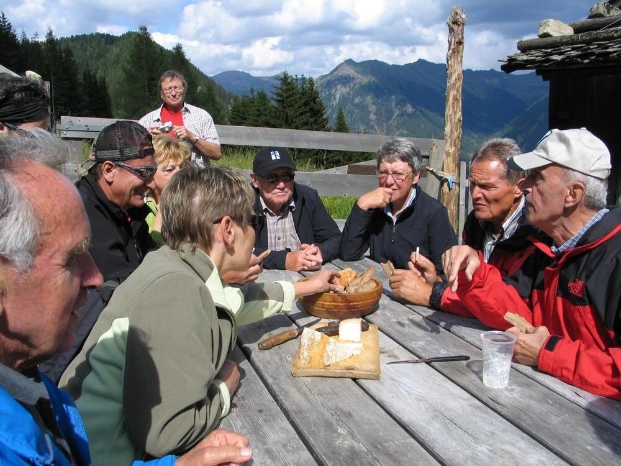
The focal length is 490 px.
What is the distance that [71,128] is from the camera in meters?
7.22

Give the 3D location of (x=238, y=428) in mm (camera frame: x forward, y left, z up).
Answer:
(1549, 228, -617)

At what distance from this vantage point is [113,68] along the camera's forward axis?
59094 millimetres

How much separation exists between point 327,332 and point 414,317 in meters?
0.54

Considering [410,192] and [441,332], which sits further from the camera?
[410,192]

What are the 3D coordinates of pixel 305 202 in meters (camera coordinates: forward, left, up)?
(3.89, 0.04, 0.24)

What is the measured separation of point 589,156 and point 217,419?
5.94 feet

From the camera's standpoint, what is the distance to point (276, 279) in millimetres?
3119

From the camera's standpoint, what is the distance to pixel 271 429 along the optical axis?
1.53m

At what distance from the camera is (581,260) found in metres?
2.01

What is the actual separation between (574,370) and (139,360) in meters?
1.48

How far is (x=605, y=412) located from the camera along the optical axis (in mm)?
1590

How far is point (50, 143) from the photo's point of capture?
109 cm

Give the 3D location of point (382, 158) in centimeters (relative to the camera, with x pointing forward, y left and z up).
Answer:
(382, -56, 58)

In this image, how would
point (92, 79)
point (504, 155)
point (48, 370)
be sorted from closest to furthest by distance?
1. point (48, 370)
2. point (504, 155)
3. point (92, 79)

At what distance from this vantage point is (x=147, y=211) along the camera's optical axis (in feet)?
11.1

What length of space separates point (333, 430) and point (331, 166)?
24.8 metres

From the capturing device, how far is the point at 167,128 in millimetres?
4980

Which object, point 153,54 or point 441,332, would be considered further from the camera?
point 153,54

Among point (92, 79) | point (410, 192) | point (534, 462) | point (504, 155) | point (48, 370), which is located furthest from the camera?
point (92, 79)

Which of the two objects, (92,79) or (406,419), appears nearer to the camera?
(406,419)

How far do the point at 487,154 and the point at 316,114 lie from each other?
1140 inches

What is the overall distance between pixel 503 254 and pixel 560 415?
4.09ft
